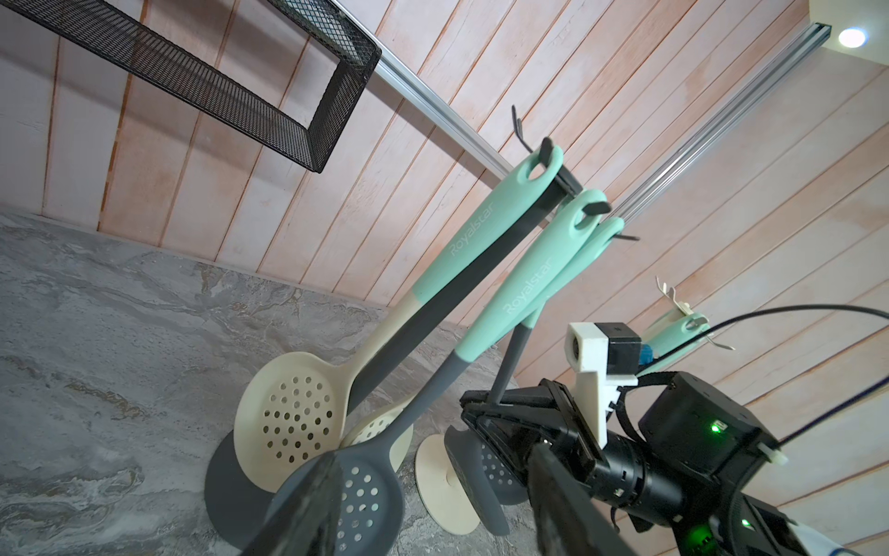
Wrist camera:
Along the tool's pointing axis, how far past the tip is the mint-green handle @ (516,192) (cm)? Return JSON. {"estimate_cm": 10.0}
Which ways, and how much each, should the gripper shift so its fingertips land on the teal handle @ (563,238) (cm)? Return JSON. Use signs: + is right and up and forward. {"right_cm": 6.2, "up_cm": 3.8, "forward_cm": 8.4}
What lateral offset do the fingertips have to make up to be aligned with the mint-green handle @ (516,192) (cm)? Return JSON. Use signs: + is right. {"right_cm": 4.1}
